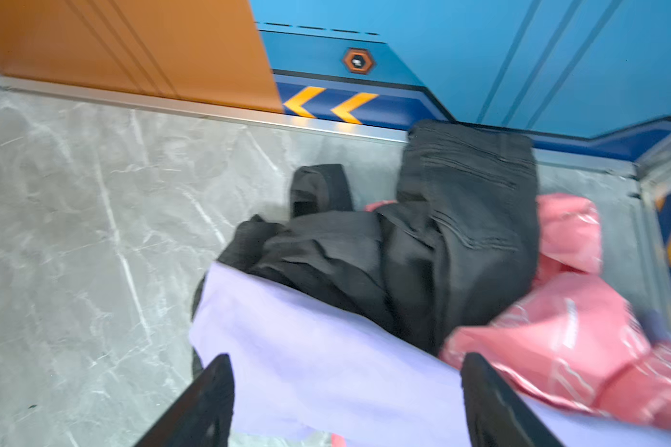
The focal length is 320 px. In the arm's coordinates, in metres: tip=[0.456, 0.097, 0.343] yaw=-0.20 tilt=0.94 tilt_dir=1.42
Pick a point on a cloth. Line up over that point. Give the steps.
Cloth: at (324, 373)
Where the gripper would land: (357, 365)
Offset right in the picture ~ -0.026 m
Offset up in the picture ~ -0.005 m
Picture right, in the arm's axes = (cos(yaw), sin(yaw)) = (cos(-0.20), sin(-0.20)) = (0.980, -0.199)
Picture up, in the arm's axes = (-sin(yaw), cos(yaw)) = (0.199, 0.980)
Move = offset right * picture right + offset up * picture up = -0.026 * (0.980, -0.199) + (-0.005) * (0.199, 0.980) = (-0.026, 0.000) m
New position = tip + move = (0.456, 0.097) + (-0.026, 0.000) = (0.430, 0.097) m
Length of the move = sqrt((-0.026)**2 + 0.000**2) = 0.026 m
Already lined up (within 0.02 m)? 0.026 >= 0.02, so no
